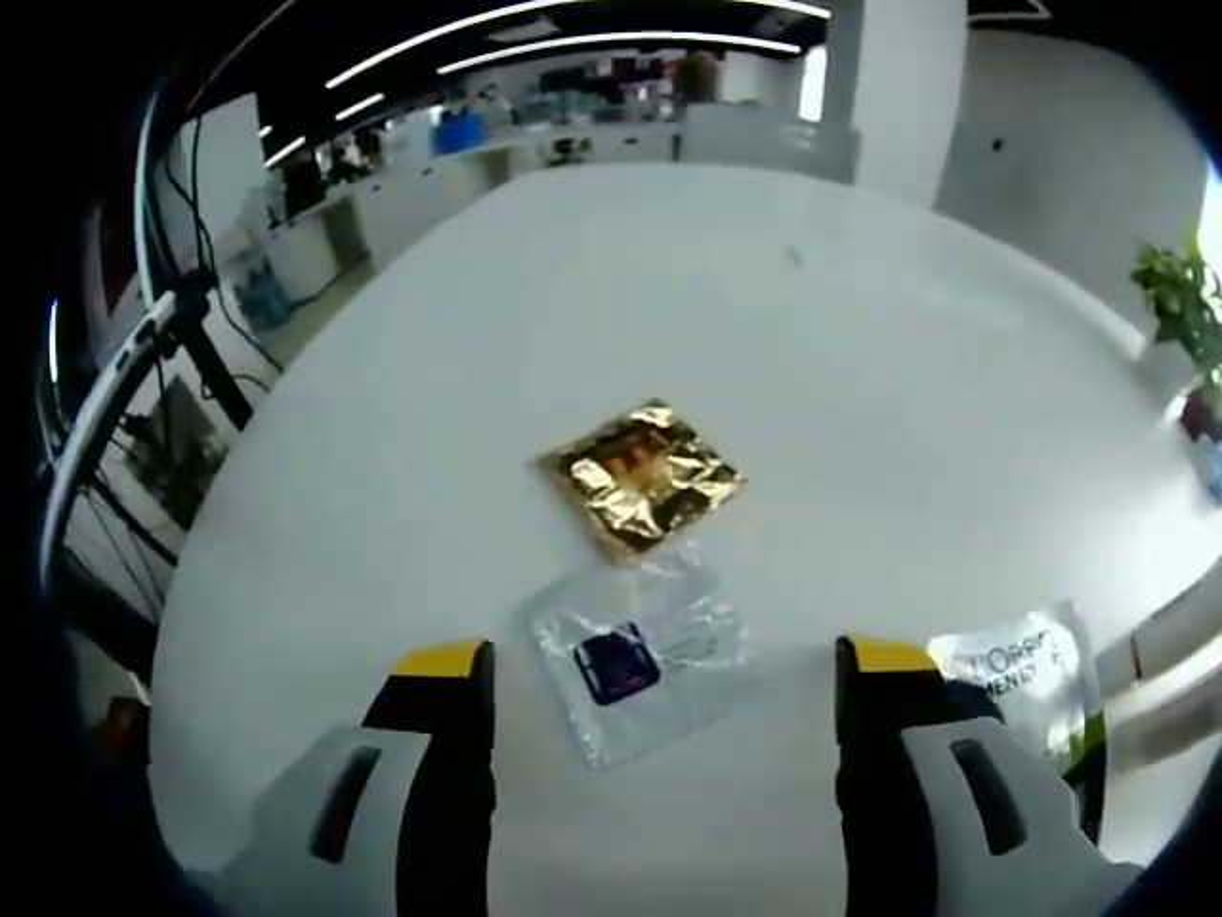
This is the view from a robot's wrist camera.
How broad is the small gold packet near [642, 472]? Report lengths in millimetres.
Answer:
approx. 58 millimetres
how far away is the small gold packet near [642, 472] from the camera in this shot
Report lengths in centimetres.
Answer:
approx. 16.5 centimetres
